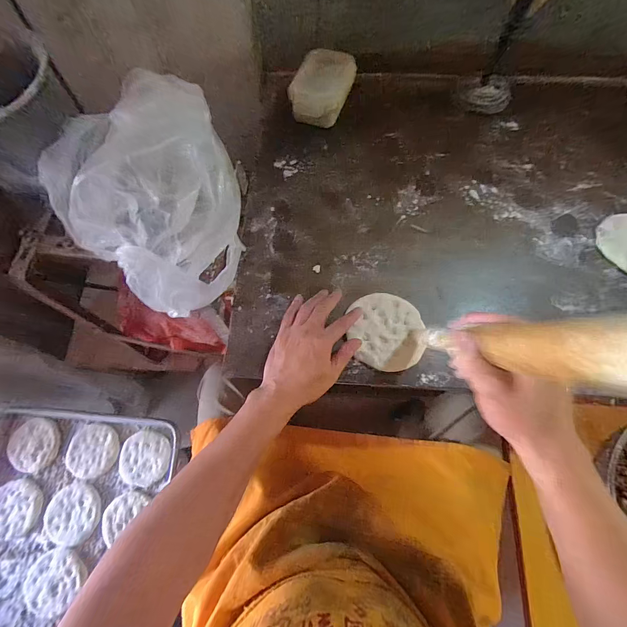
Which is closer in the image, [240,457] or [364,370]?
[240,457]

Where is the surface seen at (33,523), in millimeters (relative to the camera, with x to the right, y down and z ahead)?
(-582, 437, 652)

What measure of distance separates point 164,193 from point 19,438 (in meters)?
0.77

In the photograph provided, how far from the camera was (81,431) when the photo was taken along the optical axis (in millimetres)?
684

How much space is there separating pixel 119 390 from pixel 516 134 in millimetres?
1262

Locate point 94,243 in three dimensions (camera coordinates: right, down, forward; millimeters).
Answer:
(-233, -74, 334)

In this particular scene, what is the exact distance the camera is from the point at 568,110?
1.877 ft

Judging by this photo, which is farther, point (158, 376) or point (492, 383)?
point (158, 376)

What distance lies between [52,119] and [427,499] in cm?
68.1

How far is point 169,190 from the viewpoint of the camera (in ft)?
0.93

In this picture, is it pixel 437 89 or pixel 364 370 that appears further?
pixel 437 89

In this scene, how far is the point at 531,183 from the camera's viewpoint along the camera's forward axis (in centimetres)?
52.3

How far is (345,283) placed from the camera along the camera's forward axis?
464 millimetres

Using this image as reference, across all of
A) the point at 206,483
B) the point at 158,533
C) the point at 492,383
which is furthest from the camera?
the point at 206,483

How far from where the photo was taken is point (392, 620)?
322 mm

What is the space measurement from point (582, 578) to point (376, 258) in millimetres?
390

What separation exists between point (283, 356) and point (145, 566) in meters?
0.23

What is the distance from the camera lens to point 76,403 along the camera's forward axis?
0.95 m

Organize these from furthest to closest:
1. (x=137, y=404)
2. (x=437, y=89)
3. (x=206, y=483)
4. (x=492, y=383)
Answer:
(x=137, y=404), (x=437, y=89), (x=206, y=483), (x=492, y=383)

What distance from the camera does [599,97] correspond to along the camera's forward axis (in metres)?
0.58

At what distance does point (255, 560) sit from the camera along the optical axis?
385 mm

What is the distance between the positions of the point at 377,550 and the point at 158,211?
0.48 metres

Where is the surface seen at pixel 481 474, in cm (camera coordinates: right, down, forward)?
(26.5, 25.5, 49.6)
